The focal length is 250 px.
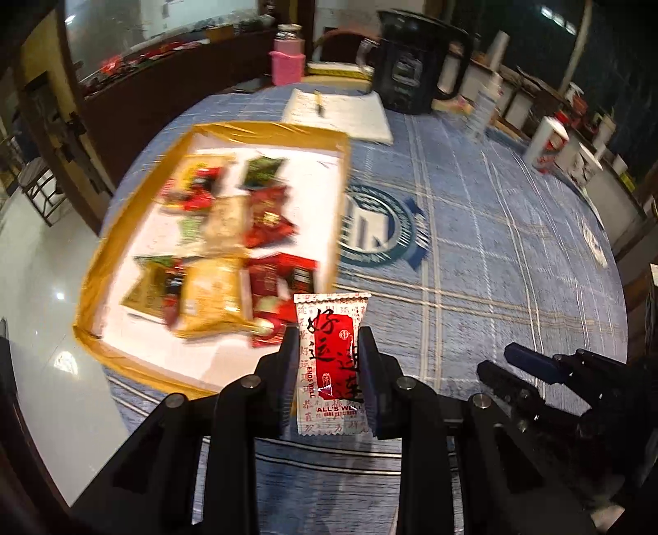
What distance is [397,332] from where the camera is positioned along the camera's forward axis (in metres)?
0.208

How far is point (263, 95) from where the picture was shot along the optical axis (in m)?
0.432

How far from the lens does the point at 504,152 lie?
0.433 metres

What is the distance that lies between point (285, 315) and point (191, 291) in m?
0.077

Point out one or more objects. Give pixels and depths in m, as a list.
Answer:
- pen (319, 105): 0.398 m
- pink-sleeved bottle (288, 62): 0.470 m
- black kettle (411, 70): 0.353 m
- gold tray (263, 128): 0.294 m

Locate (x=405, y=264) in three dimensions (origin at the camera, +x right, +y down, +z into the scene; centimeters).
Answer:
(7.9, -0.7, 24.5)

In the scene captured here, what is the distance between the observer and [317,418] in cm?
10.3

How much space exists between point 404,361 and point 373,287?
7.3 cm

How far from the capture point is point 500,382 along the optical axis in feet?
0.412

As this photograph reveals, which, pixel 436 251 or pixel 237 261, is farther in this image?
pixel 436 251

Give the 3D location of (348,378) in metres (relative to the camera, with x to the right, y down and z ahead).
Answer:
(0.010, 0.049, 0.109)

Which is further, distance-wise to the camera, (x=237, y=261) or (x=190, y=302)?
(x=237, y=261)

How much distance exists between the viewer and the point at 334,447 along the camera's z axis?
0.157 metres

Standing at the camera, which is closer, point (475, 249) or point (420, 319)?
point (420, 319)

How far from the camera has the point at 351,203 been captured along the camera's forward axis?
27.9cm

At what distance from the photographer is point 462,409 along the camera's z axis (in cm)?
6.5

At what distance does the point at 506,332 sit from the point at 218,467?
278 mm

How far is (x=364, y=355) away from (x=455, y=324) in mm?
161
